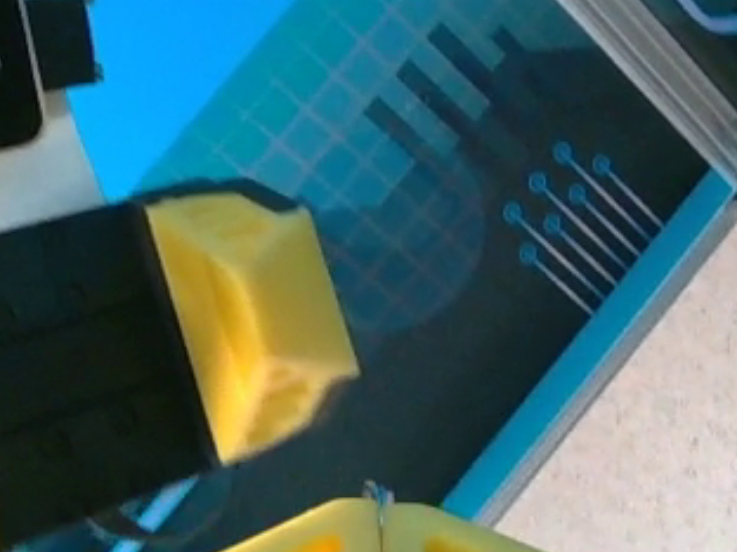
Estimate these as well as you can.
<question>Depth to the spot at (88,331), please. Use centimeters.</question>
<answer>about 21.3 centimeters</answer>
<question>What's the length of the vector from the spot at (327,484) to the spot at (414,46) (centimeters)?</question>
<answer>about 40.5 centimeters</answer>
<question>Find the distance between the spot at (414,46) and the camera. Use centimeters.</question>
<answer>about 79.4 centimeters</answer>
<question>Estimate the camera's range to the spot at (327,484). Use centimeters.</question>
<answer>about 86.4 centimeters</answer>
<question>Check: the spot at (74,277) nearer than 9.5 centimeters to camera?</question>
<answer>no</answer>
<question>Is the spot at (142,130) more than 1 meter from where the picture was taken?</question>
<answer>no</answer>
